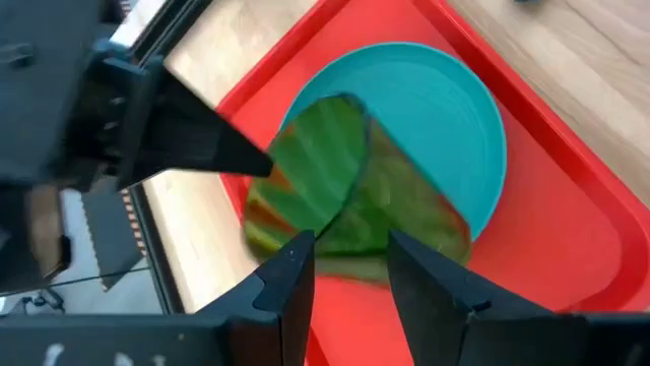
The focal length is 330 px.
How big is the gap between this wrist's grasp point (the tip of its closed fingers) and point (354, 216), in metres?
0.02

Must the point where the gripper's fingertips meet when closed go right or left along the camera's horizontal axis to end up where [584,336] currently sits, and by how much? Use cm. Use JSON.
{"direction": "right", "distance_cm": 1.9}

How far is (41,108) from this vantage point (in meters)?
0.12

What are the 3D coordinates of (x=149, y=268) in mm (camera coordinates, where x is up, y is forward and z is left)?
(-135, 532, 290)

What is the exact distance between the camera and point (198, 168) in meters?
0.17

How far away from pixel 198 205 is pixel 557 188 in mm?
472

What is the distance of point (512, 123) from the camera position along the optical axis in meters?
0.32

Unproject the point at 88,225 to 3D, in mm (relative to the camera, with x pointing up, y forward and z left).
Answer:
(-264, 2207, 1620)

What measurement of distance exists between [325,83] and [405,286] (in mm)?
345

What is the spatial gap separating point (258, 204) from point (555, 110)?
289 mm

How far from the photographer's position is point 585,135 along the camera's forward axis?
28.9cm

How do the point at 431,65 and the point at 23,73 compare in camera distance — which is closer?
the point at 23,73

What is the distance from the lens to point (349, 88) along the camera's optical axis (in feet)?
1.30

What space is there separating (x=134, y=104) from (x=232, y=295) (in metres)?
0.12

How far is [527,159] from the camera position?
306mm

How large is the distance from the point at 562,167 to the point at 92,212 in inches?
103.72

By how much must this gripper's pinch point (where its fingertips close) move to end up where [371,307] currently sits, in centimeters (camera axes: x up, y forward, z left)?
(-11.6, 25.6, -3.8)

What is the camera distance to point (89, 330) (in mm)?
34

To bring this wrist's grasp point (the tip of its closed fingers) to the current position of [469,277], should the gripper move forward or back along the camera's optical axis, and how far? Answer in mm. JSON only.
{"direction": "back", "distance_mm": 40}

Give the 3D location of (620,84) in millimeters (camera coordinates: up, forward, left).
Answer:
(88, 282, -253)

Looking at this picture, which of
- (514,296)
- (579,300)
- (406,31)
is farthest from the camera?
(406,31)

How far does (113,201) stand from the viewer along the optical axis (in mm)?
2092

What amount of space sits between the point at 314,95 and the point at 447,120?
16.4 centimetres

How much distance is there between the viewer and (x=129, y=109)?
0.14m

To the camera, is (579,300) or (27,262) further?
(579,300)

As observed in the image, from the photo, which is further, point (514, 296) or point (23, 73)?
point (23, 73)

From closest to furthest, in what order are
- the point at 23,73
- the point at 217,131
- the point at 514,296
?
the point at 514,296, the point at 23,73, the point at 217,131
